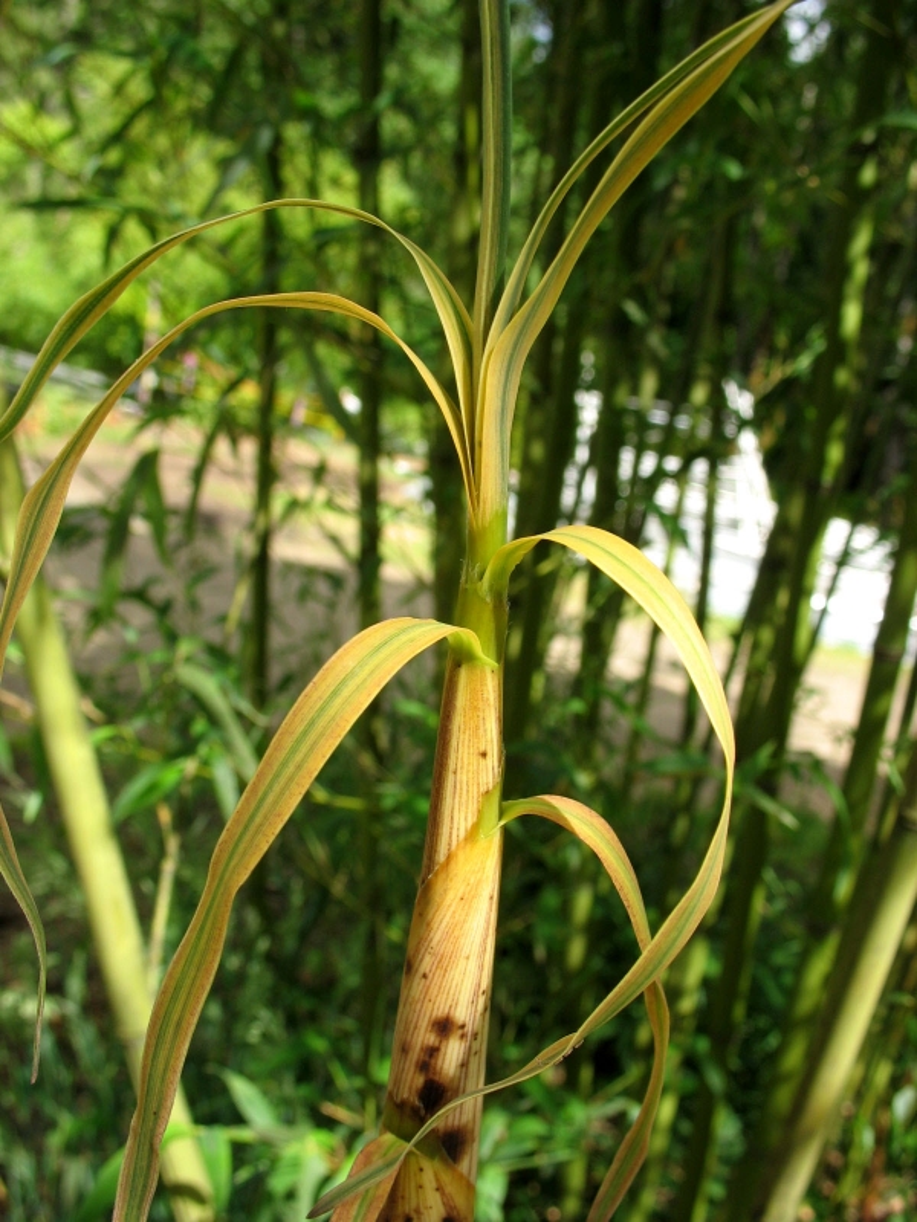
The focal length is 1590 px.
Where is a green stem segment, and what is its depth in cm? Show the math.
Position in the image: (451, 911)
Edges: (405, 1209), (474, 581)
Apparent size = √((474 − 405)² + (1209 − 581)²) = 632 px
True size ≈ 22.6 cm
Distance = focal length × true size ÷ apparent size = 1590 × 22.6 ÷ 632 = 56.9 cm
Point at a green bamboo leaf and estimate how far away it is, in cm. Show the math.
Position in the image: (220, 714)
Edges: (187, 662), (254, 773)
Apparent size = √((254 − 187)² + (773 − 662)²) = 130 px
True size ≈ 7.5 cm
Distance = focal length × true size ÷ apparent size = 1590 × 7.5 ÷ 130 = 91.7 cm
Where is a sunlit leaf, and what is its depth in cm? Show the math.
Position in the image: (711, 868)
Edges: (595, 1216), (650, 562)
Apparent size = √((650 − 595)² + (1216 − 562)²) = 656 px
True size ≈ 21.7 cm
Distance = focal length × true size ÷ apparent size = 1590 × 21.7 ÷ 656 = 52.6 cm
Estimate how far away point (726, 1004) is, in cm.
116.6
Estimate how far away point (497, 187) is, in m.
0.548
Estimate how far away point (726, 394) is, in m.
1.340
